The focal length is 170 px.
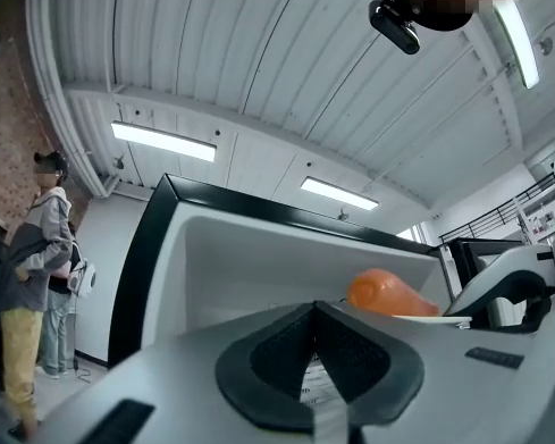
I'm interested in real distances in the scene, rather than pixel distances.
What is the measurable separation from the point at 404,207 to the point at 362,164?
63.68 inches

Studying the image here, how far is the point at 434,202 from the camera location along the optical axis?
252.9 cm

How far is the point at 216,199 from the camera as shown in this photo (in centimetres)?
13.9

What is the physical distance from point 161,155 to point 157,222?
281.6 centimetres

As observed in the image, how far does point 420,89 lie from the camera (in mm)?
1085

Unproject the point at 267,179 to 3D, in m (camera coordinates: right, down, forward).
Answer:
(-0.163, -0.634, 2.578)

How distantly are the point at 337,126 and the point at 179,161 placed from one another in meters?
2.192

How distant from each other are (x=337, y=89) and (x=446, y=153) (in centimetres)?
188.5

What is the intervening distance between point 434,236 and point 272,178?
8294mm

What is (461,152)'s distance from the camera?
1525mm

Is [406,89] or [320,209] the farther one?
[320,209]

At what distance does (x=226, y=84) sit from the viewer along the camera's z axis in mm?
1397

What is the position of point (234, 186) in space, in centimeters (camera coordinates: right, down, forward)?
(-70.4, -56.4, 277.0)

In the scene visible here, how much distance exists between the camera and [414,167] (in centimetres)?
196.9

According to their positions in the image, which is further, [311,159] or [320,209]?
[320,209]

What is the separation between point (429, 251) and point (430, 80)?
2040mm

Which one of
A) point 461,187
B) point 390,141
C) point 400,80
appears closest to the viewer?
point 400,80

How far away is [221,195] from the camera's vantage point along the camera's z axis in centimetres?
14.2

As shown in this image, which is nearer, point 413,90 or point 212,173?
point 413,90

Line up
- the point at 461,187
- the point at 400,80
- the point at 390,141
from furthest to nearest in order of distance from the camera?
the point at 461,187, the point at 390,141, the point at 400,80

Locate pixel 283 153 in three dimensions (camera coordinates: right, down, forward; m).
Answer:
(0.055, -0.873, 2.119)

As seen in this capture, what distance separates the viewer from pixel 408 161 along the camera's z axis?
1.913 metres

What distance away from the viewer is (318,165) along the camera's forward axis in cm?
222.7
